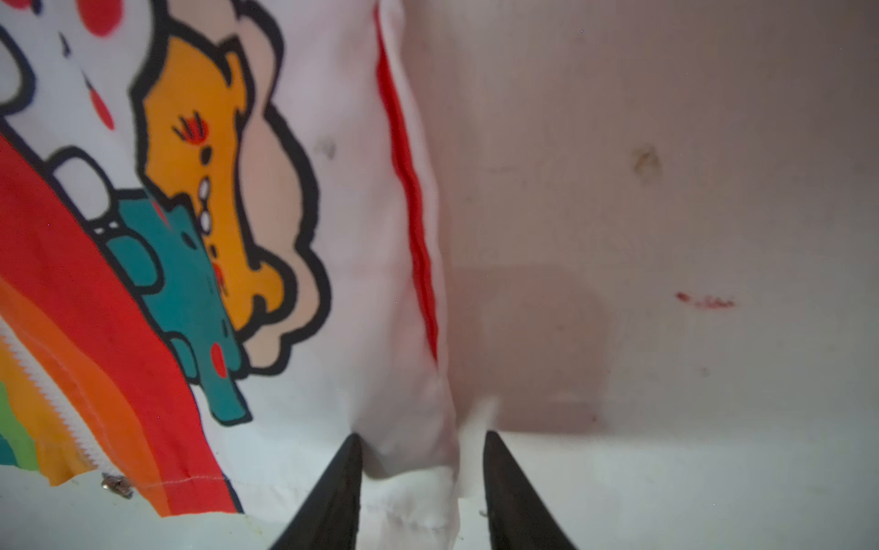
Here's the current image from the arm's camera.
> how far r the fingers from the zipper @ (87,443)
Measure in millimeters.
188 mm
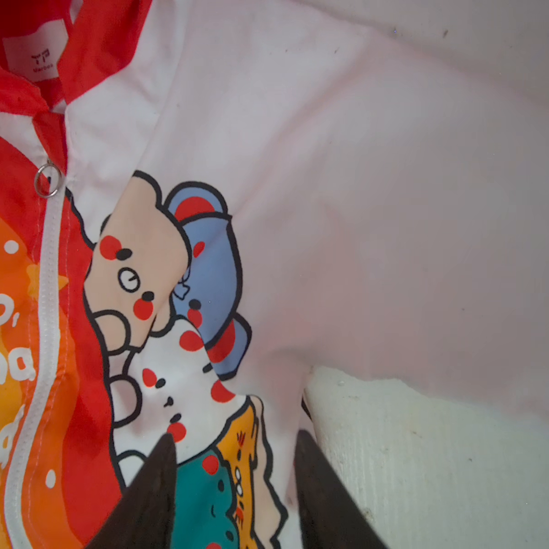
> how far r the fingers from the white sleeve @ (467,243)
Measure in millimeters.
149 mm
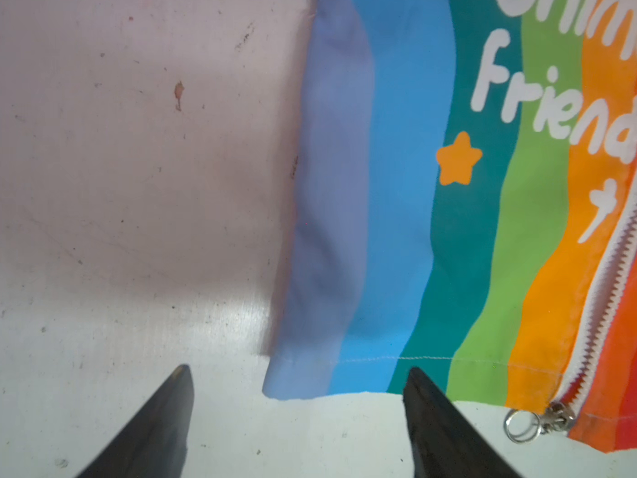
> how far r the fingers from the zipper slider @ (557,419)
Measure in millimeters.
177 mm
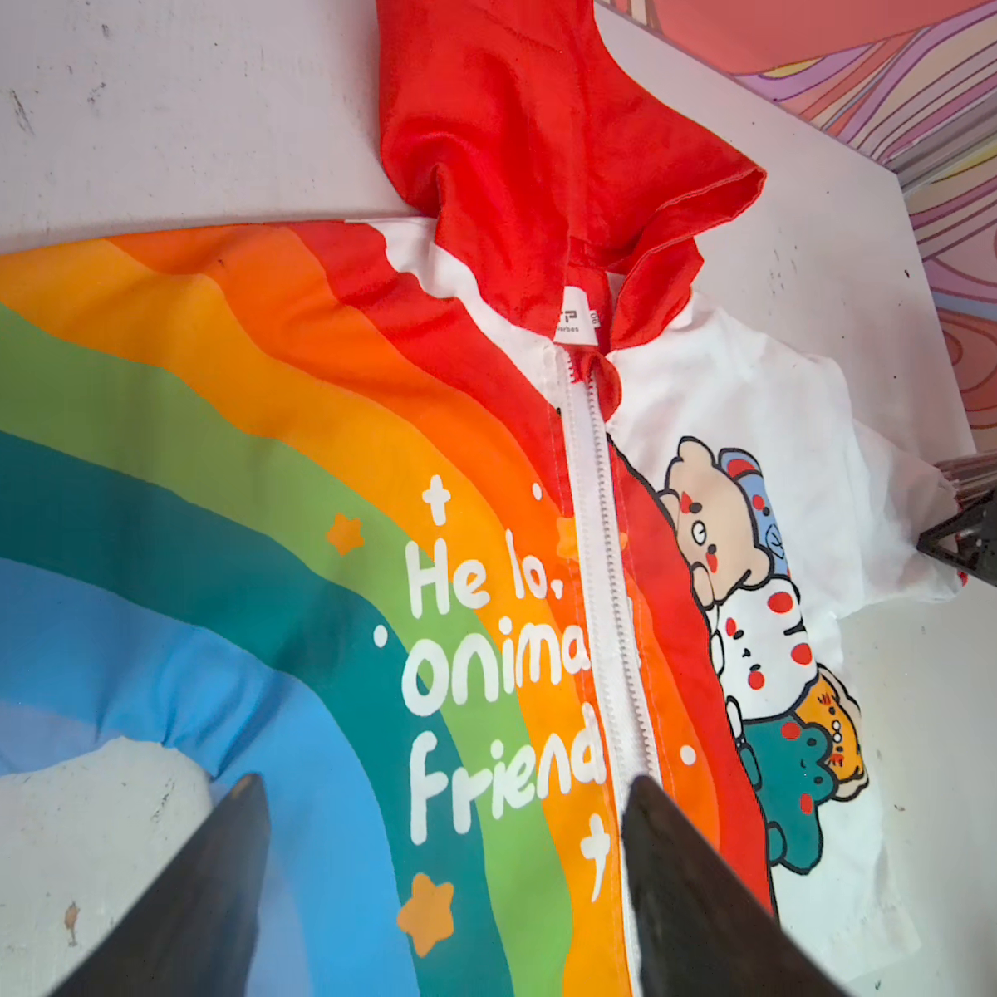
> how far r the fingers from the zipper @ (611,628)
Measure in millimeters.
205 mm
